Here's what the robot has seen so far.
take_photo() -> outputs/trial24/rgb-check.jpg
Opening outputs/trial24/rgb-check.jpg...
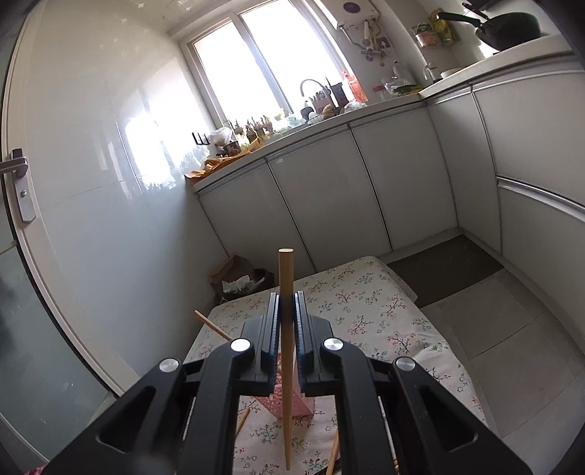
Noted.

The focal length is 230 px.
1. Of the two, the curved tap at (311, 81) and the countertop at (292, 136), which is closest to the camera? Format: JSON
{"result": "countertop"}
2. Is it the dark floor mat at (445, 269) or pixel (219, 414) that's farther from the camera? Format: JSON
{"result": "dark floor mat at (445, 269)"}
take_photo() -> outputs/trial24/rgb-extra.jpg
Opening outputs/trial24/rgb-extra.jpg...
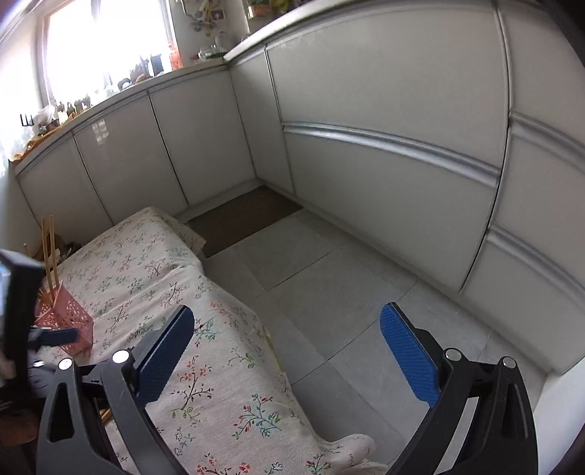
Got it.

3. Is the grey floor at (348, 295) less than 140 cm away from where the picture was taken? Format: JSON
{"result": true}
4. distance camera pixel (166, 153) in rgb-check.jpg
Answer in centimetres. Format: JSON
{"result_cm": 93.0}
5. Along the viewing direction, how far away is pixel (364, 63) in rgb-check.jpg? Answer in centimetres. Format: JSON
{"result_cm": 116.9}
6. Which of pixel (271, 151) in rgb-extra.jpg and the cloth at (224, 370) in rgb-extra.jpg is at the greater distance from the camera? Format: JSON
{"result": "pixel (271, 151) in rgb-extra.jpg"}
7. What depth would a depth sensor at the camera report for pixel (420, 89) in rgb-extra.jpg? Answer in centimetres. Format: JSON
{"result_cm": 31.8}
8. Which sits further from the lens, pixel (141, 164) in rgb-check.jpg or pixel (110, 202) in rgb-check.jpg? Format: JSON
{"result": "pixel (141, 164) in rgb-check.jpg"}
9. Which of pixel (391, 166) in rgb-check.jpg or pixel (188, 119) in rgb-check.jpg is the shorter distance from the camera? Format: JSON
{"result": "pixel (391, 166) in rgb-check.jpg"}
